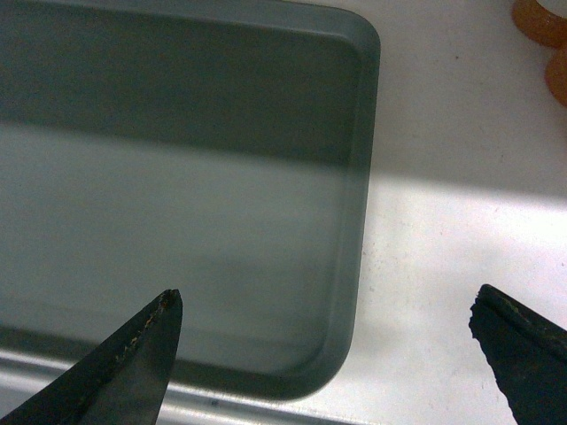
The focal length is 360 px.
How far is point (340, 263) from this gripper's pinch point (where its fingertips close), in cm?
8.1

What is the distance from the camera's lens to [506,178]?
8.08 inches

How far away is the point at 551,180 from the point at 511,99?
6.0 centimetres

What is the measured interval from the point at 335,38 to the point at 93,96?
0.167m

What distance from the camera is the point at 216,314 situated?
0.562 feet

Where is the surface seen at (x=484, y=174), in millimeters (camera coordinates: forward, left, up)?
(206, -113, 26)

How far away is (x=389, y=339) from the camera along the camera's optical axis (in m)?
0.168

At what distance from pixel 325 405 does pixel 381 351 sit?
0.035 m

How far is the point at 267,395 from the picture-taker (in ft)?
0.514

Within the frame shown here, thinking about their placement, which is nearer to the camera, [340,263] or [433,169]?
[340,263]

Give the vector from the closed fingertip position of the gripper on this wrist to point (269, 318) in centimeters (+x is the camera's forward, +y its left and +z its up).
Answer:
(6.9, 1.9, -2.5)

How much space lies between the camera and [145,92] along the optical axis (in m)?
0.232

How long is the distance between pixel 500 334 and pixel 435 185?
5.12 inches

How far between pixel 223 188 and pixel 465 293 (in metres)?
0.139

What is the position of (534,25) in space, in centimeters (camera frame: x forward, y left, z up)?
(24.4, -16.9, 13.4)

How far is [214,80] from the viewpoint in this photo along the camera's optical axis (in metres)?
0.235

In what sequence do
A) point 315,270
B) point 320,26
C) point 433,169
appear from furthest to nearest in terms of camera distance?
point 320,26
point 433,169
point 315,270

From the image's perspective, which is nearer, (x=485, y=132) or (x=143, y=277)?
(x=143, y=277)

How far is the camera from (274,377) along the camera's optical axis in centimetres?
16.0

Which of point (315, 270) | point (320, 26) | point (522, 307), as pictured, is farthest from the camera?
point (320, 26)

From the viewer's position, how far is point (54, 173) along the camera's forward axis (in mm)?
207

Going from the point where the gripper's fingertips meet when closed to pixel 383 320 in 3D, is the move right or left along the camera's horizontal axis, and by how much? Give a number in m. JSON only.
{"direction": "right", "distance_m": 0.036}

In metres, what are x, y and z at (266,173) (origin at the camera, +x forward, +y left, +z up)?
(0.204, 0.014, 0.026)

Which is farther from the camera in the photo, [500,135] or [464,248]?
[500,135]

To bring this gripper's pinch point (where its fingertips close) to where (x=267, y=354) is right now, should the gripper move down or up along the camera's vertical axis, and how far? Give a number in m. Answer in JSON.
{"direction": "down", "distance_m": 0.040}

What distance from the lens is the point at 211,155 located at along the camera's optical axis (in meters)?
0.210

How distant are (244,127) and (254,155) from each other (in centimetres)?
2.2
